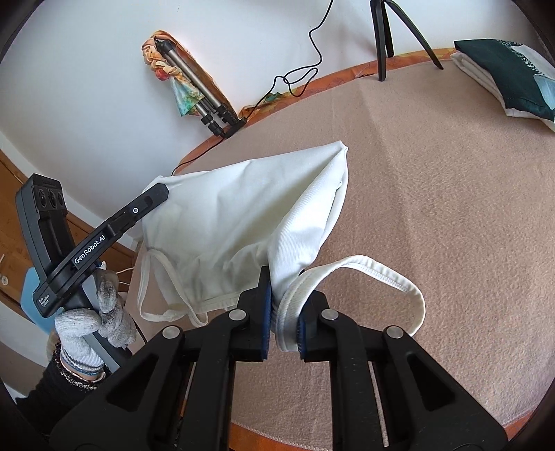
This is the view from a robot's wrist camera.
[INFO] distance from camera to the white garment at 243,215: 6.2 inches.
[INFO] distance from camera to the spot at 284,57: 14.8 inches.
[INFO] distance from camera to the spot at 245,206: 6.2 inches.
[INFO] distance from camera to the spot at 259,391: 5.9 inches.
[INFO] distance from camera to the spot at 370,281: 6.1 inches.
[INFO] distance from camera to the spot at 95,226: 46.7 inches.
